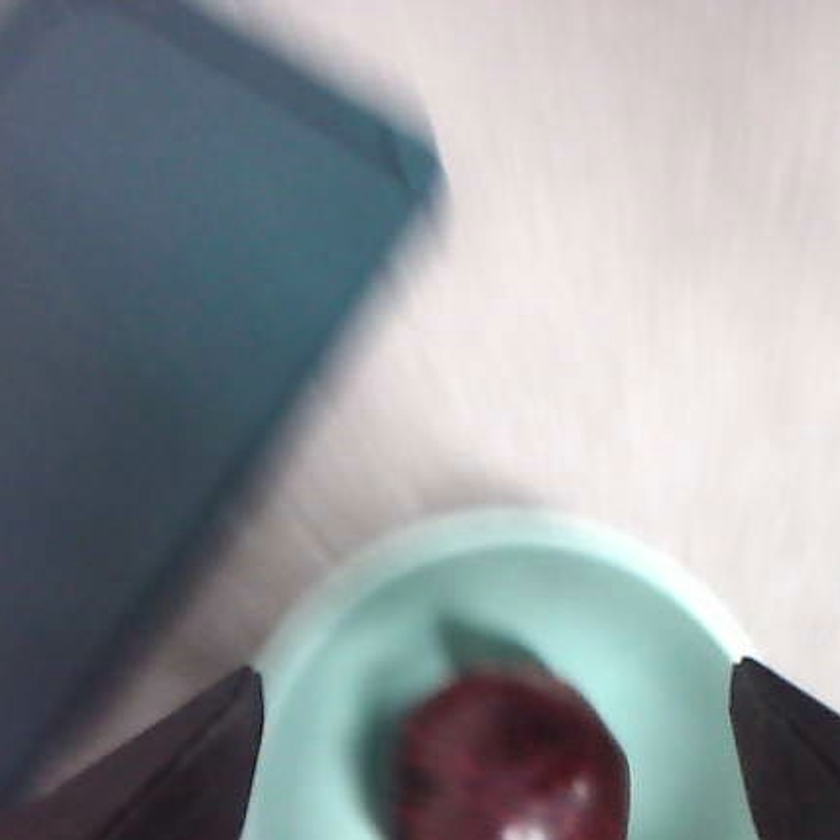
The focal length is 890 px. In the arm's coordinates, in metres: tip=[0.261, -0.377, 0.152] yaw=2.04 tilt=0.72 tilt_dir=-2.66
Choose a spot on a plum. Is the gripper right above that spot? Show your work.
Plum: pixel (510, 803)
Spot straight below the gripper: (510, 732)
Gap right in the picture ≈ -0.001 m
Gap up in the picture ≈ -0.014 m
Picture right, in the arm's axes = (cos(yaw), sin(yaw)) = (cos(2.04), sin(2.04)) = (-0.452, 0.892)
Picture up, in the arm's axes = (-sin(yaw), cos(yaw)) = (-0.892, -0.452)
Move = gap right × picture right + gap up × picture up = -0.001 × (-0.452, 0.892) + (-0.014) × (-0.892, -0.452) = (0.013, 0.005) m
Target = tip + move = (0.261, -0.377) + (0.013, 0.005) = (0.274, -0.372) m
Length of the move = √(0.013² + 0.005²) = 0.014 m
Lined up (within 0.02 m)? 0.014 < 0.02, so yes
